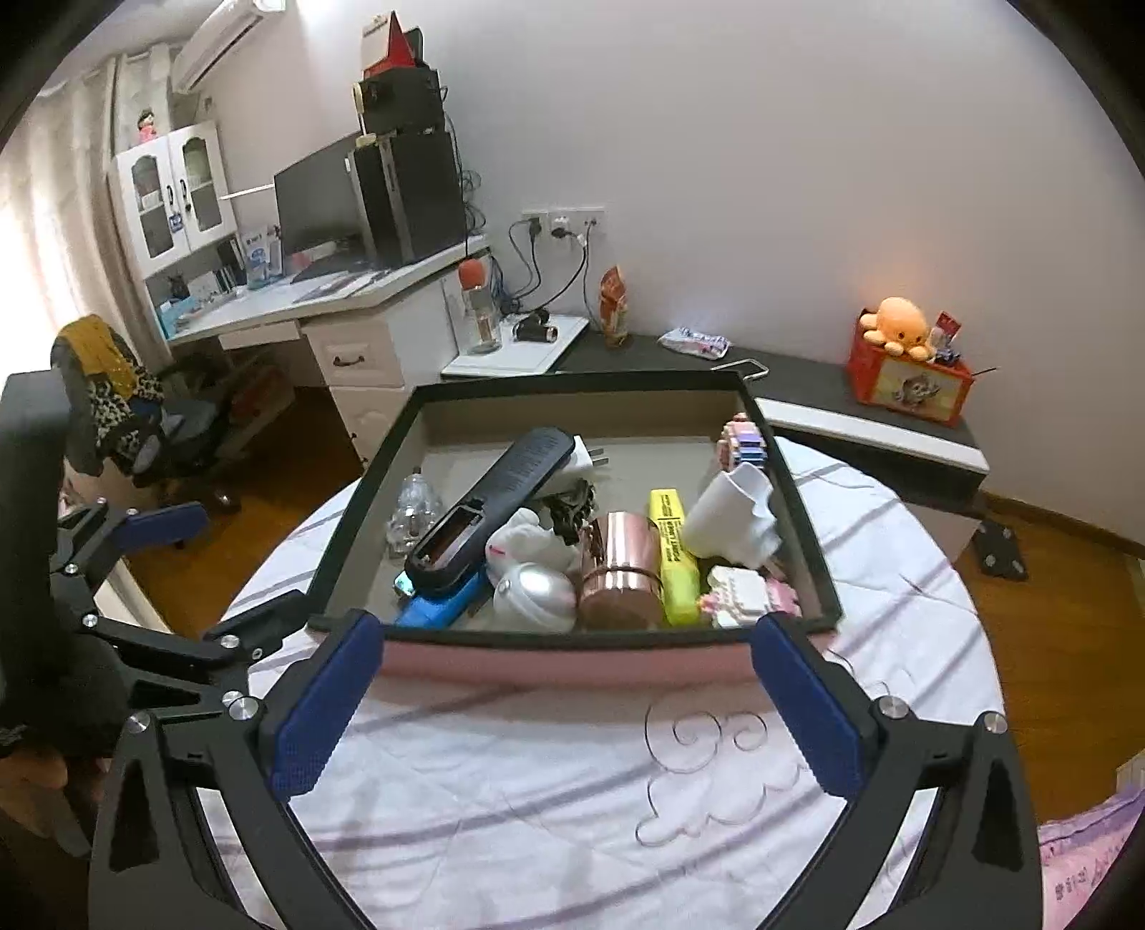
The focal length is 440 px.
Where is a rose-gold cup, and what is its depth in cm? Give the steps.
Position in the image: (617, 544)
Endpoints: (582, 570), (659, 570)
Span in pixels = 659 - 582 = 77 px
Actual span ≈ 3.9 cm
Distance = focal length * actual span / span in pixels = 440 * 3.9 / 77 = 22.3 cm
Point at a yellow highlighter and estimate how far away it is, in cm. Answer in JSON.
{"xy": [681, 569], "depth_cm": 23.8}
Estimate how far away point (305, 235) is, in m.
1.12
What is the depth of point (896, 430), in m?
0.80
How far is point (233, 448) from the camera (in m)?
1.62
